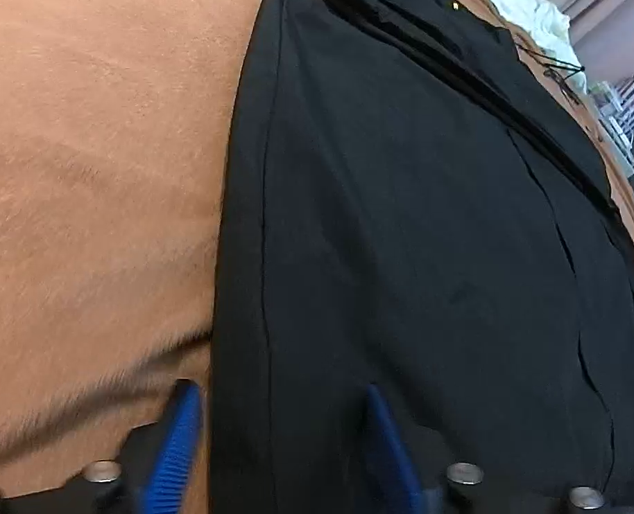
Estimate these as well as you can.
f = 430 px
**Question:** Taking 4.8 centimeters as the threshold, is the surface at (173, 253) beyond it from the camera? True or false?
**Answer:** true

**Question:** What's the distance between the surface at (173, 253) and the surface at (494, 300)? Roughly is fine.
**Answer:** 16 centimeters

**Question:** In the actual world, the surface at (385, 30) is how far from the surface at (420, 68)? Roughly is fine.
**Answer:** 4 centimeters

